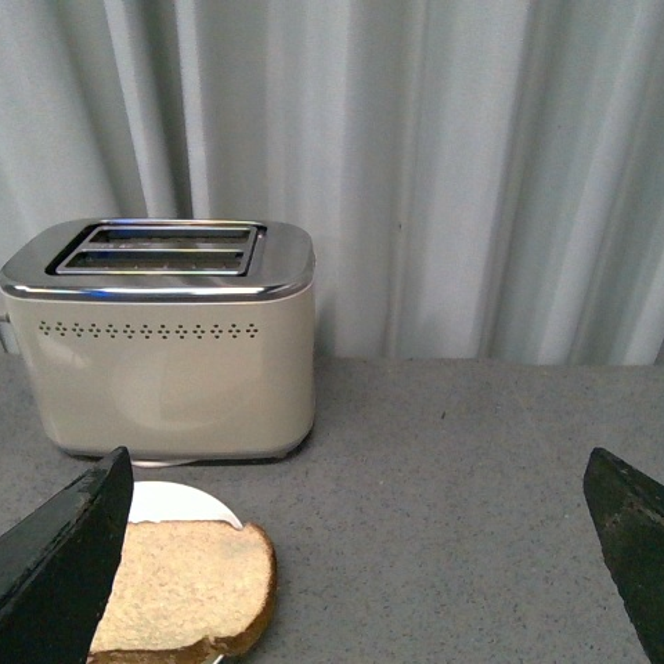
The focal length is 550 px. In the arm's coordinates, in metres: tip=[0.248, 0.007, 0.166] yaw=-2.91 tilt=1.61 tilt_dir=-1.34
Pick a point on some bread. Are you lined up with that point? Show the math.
Bread: pixel (195, 581)
Where the gripper would land, going straight down: below the picture
Error right in the picture ≈ -0.088 m
Error up in the picture ≈ 0.174 m
Picture right, in the arm's axes = (cos(yaw), sin(yaw)) = (cos(-2.91), sin(-2.91)) = (-0.973, -0.230)
Picture up, in the arm's axes = (-sin(yaw), cos(yaw)) = (0.230, -0.973)
Move = error right × picture right + error up × picture up = -0.088 × (-0.973, -0.230) + 0.174 × (0.230, -0.973) = (0.126, -0.149) m
Target = tip + move = (0.248, 0.007) + (0.126, -0.149) = (0.374, -0.142) m
Length of the move = √(0.126² + (-0.149)²) = 0.195 m
Lined up (within 0.02 m)? 0.195 ≥ 0.02, so no
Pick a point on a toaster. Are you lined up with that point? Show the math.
Toaster: pixel (165, 331)
Where the gripper would land, going straight down: below the picture
Error right in the picture ≈ -0.116 m
Error up in the picture ≈ 0.295 m
Picture right, in the arm's axes = (cos(yaw), sin(yaw)) = (cos(-2.91), sin(-2.91)) = (-0.973, -0.230)
Picture up, in the arm's axes = (-sin(yaw), cos(yaw)) = (0.230, -0.973)
Move = error right × picture right + error up × picture up = -0.116 × (-0.973, -0.230) + 0.295 × (0.230, -0.973) = (0.181, -0.260) m
Target = tip + move = (0.248, 0.007) + (0.181, -0.260) = (0.429, -0.253) m
Length of the move = √(0.181² + (-0.260)²) = 0.317 m
Lined up (within 0.02 m)? 0.317 ≥ 0.02, so no
